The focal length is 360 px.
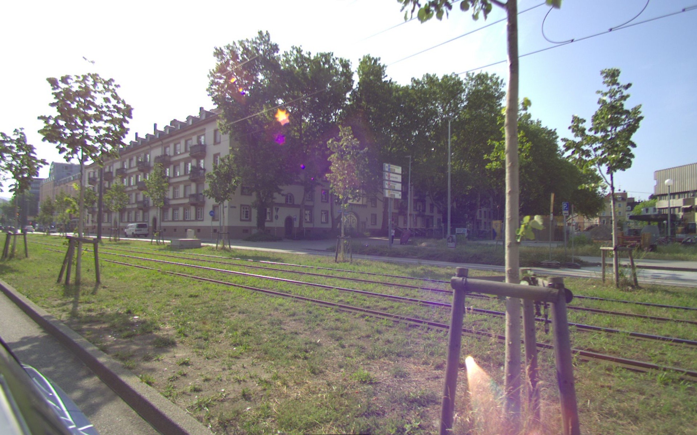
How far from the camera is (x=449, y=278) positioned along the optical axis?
1070 centimetres

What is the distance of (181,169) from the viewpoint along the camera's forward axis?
52016 millimetres

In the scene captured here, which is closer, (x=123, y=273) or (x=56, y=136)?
(x=56, y=136)

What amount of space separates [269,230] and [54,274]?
37877 mm

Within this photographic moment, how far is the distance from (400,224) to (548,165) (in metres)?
29.7

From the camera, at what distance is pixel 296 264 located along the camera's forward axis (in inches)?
587

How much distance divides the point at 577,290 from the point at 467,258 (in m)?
10.8

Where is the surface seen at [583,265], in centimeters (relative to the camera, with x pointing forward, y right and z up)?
(1770, 1173, -233)

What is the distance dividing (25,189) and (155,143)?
46.4 m

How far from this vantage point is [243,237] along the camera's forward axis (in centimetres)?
4488

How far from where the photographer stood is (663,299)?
7.61 m

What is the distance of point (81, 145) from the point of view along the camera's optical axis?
8611 millimetres

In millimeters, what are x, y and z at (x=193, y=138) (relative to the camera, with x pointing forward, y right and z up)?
(49788, -20596, 10371)

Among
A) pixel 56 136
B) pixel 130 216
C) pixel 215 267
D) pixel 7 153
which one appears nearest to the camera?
pixel 56 136

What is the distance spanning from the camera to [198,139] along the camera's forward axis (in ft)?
161

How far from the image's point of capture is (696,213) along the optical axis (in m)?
74.3

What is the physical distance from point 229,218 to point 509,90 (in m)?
43.7

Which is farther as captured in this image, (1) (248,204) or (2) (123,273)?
(1) (248,204)

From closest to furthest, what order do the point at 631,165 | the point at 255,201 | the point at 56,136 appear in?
1. the point at 56,136
2. the point at 631,165
3. the point at 255,201

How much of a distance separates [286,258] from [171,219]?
139 ft

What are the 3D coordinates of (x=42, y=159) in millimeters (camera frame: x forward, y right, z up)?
(15530, -12901, 2358)

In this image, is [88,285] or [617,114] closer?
[88,285]

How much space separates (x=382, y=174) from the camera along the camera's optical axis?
81.2 feet
